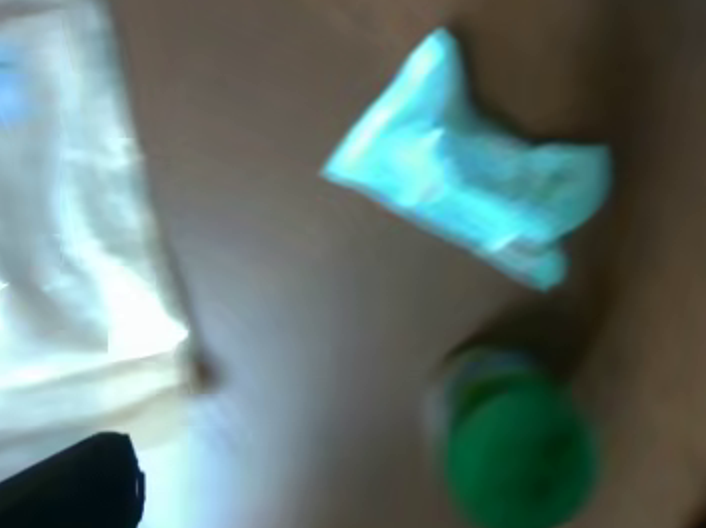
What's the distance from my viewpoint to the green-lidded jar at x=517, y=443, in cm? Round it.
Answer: 28 cm
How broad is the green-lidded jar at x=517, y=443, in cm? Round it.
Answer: 6 cm
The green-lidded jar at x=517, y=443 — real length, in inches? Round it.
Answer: 4 in
